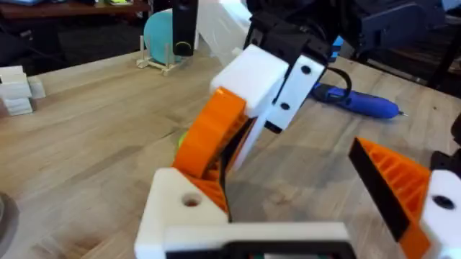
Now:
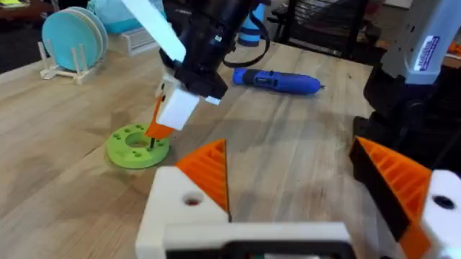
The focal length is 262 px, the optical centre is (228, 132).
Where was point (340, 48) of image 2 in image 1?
[425, 76]
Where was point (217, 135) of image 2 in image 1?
[281, 142]
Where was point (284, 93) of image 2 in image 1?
[355, 113]
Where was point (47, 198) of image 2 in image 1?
[129, 167]
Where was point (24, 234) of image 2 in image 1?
[108, 191]
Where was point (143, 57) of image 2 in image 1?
hidden
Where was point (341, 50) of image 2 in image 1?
[427, 79]
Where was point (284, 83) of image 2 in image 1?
[357, 102]
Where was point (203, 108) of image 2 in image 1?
hidden
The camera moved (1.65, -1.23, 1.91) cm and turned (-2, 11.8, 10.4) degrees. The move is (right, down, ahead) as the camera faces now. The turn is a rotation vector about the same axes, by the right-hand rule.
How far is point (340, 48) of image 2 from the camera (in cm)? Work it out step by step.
Match in image 1: (425, 76)
Lens distortion: small
Corrected for the turn = (425, 76) rotated by (2, -11.8, -10.4) degrees = (340, 47)
Shift in y = 47 - 48 = -1 px, too small to triangulate
Depth by eye ~ 158.5 cm
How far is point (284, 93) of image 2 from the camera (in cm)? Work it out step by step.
Match in image 1: (355, 113)
Lens distortion: small
Corrected for the turn = (355, 113) rotated by (2, -11.8, -10.4) degrees = (288, 89)
Shift in x = 288 - 284 = 4 px, too small to triangulate
Depth by eye ~ 62.1 cm
